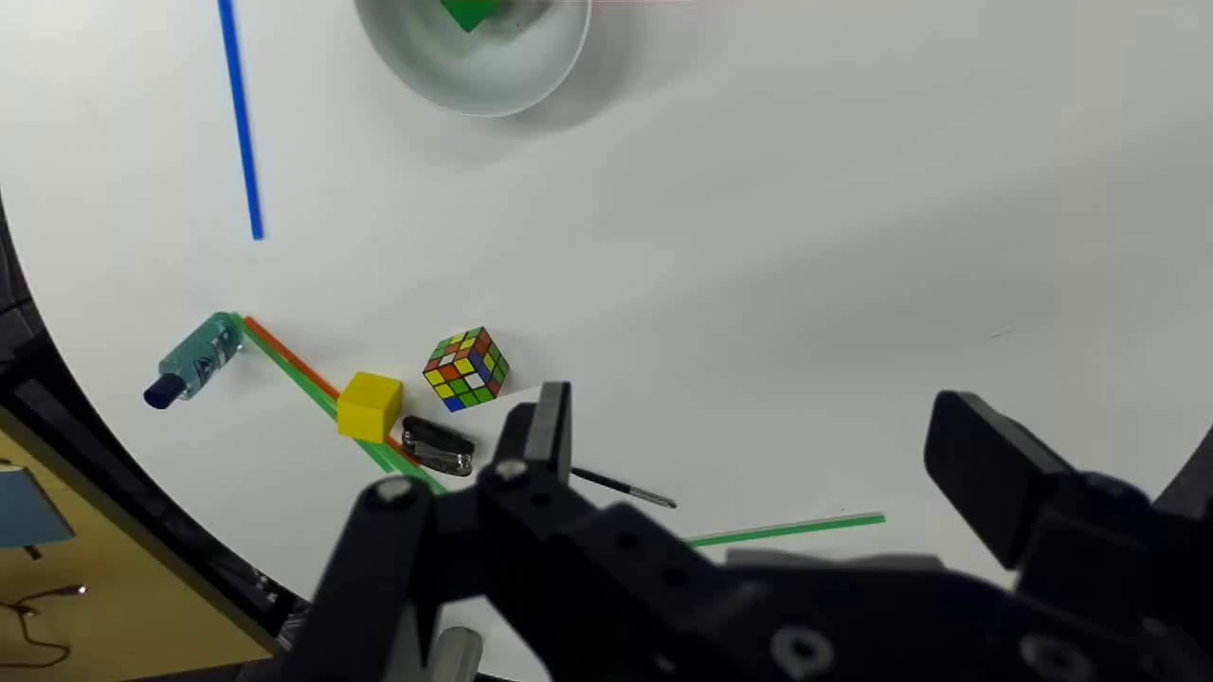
> I'd like to know the width of the cube at 465,372. I need it in metres. Number only.
0.075
> Which one is deeper in the image, the white bowl at 486,72 or the cube at 465,372?
cube
